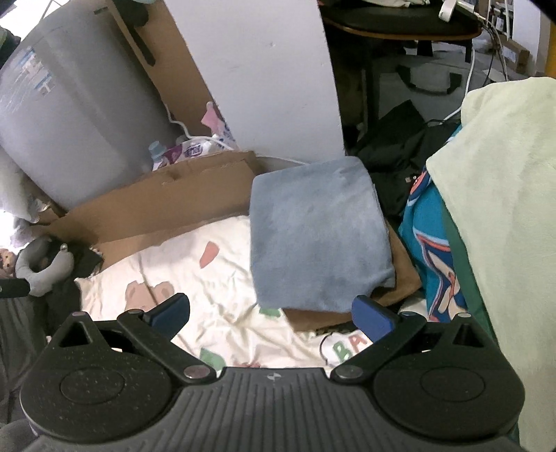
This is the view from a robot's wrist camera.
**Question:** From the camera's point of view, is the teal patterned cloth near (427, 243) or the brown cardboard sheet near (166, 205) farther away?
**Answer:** the brown cardboard sheet

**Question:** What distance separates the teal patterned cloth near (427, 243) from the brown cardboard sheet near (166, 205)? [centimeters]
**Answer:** approx. 67.0 centimeters

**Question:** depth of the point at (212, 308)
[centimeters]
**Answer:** approx. 60.9 centimeters

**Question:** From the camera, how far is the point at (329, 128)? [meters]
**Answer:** approx. 0.534 meters

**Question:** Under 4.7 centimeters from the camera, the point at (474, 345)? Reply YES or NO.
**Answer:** NO

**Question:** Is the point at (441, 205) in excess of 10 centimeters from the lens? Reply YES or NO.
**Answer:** YES

